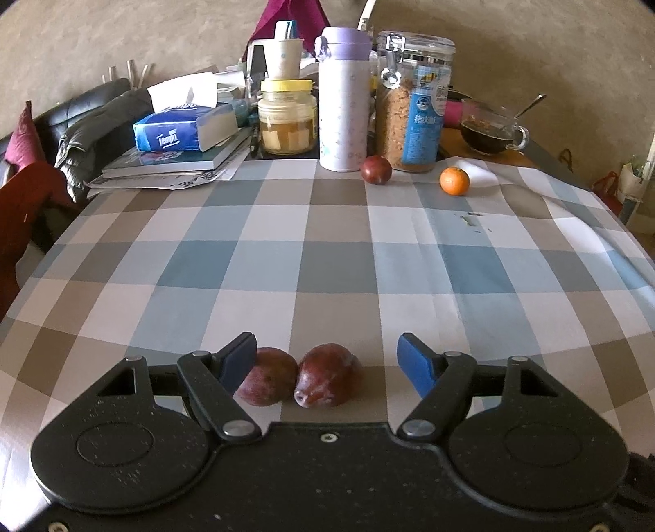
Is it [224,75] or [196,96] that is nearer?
[196,96]

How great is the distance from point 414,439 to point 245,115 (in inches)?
23.46

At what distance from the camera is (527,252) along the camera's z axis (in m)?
0.277

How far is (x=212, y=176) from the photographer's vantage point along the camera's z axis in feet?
1.273

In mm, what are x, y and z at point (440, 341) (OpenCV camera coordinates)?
(79, 54, 204)

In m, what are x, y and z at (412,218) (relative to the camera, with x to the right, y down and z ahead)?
(0.088, -0.051, 0.315)

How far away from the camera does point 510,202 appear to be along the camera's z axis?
0.348 meters

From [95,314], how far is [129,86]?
5.391 ft

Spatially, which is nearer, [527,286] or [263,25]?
[527,286]

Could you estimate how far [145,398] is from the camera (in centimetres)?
6.2

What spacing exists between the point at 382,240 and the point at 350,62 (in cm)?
21.4

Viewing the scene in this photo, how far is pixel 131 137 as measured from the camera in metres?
0.626

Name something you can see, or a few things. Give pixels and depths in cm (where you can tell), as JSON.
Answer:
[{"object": "mandarin", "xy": [455, 181], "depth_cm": 34.1}, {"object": "glass cup", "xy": [491, 131]}, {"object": "yellow-lidded jar", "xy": [289, 119], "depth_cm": 39.4}, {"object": "checked tablecloth", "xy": [328, 262], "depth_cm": 26.4}, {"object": "white flask", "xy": [344, 107], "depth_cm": 33.5}, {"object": "cereal jar", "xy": [414, 107], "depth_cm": 32.8}]

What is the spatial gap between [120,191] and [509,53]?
1703mm

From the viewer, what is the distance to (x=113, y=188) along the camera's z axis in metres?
0.390

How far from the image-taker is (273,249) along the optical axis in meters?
0.277

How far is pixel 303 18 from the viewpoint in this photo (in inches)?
23.21

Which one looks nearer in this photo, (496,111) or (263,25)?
(496,111)
